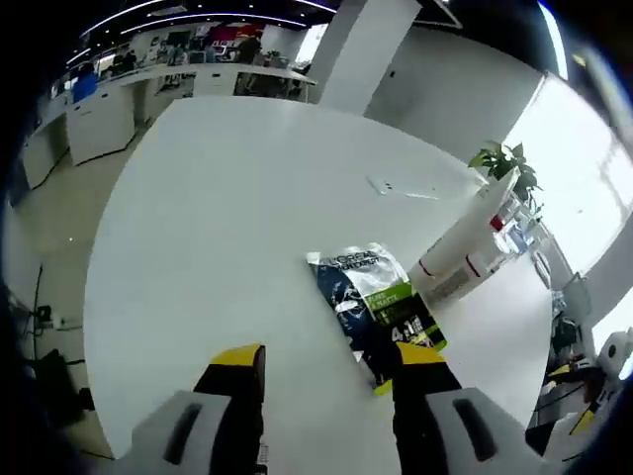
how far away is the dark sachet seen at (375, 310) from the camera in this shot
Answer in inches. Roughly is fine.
8 inches

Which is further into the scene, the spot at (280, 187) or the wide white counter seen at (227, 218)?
The spot at (280, 187)

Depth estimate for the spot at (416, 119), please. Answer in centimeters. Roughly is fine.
227 centimeters

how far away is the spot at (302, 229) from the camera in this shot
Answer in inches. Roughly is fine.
10 inches

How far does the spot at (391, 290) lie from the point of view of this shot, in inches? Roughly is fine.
9 inches

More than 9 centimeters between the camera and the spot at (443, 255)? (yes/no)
Yes

